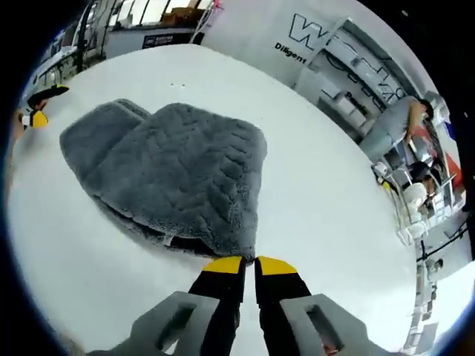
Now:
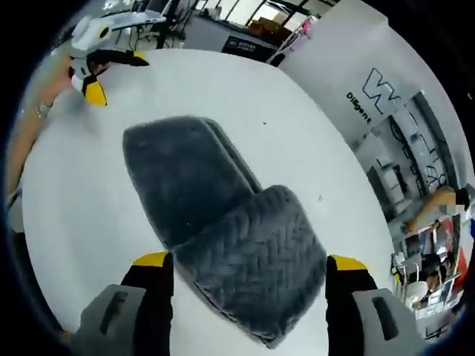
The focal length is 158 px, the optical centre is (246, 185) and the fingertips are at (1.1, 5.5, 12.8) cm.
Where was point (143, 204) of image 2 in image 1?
[76, 175]
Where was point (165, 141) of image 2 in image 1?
[86, 128]
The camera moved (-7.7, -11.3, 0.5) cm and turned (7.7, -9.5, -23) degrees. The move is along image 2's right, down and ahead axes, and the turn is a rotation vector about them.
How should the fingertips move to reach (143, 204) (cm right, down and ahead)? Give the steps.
Same point in image 1: (76, 175)
Lens distortion: too large to triangulate
Estimated depth ≈ 16.7 cm
Right of the camera ≈ -12.9 cm
Down from the camera ≈ 2.4 cm
Offset = (right, down, depth) - fingertips = (-12.9, 2.4, 16.7) - (1.1, 5.5, 12.8) = (-14.0, -3.1, 3.9) cm
Would the fingertips close on that exact spot? no
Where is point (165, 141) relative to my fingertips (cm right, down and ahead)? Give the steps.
Same point in image 1: (86, 128)
Lens distortion: too large to triangulate
Estimated depth ≈ 21.4 cm
Right of the camera ≈ -12.4 cm
Down from the camera ≈ -6.8 cm
Offset = (right, down, depth) - fingertips = (-12.4, -6.8, 21.4) - (1.1, 5.5, 12.8) = (-13.5, -12.3, 8.6) cm
Would the fingertips close on that exact spot? no
